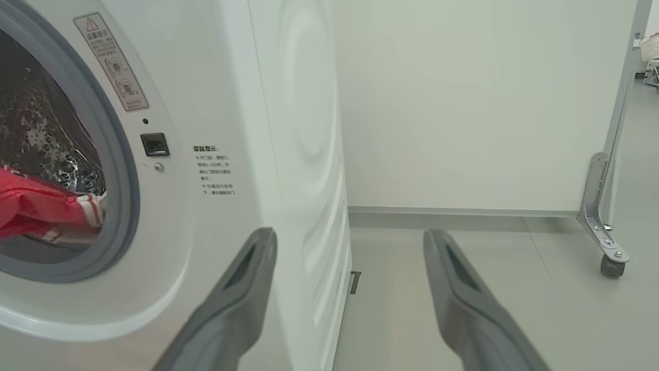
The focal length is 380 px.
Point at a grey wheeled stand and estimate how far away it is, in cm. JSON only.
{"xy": [616, 257], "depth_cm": 79.6}
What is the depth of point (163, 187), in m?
0.358
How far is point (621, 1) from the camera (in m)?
0.700
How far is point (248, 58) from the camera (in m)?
0.305
